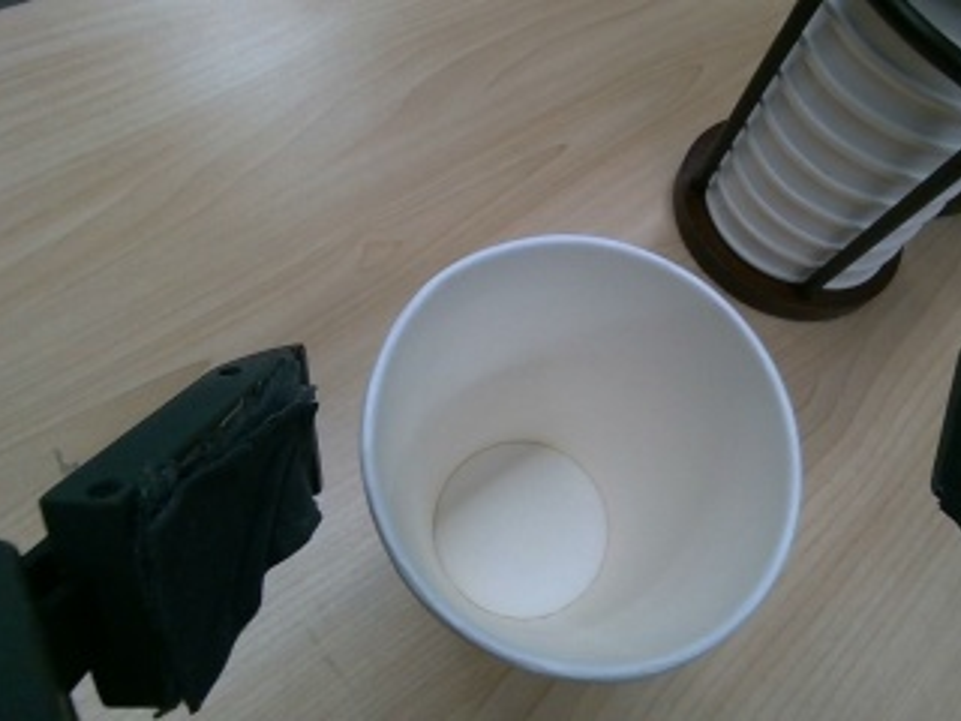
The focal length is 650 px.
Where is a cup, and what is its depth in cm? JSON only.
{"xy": [584, 452], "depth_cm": 22.2}
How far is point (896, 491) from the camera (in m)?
0.254
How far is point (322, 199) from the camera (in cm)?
26.4
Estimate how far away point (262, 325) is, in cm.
23.8
